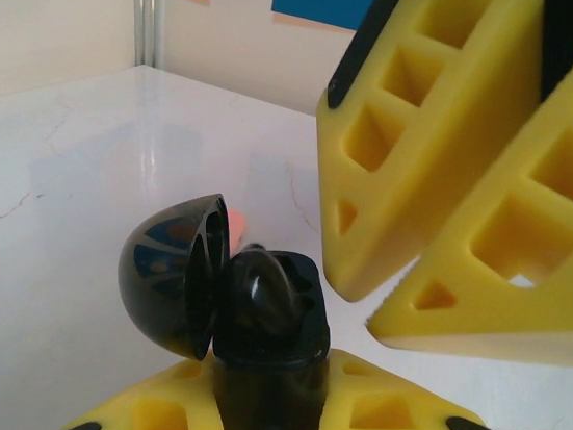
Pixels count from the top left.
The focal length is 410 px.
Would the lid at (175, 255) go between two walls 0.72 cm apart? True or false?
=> false
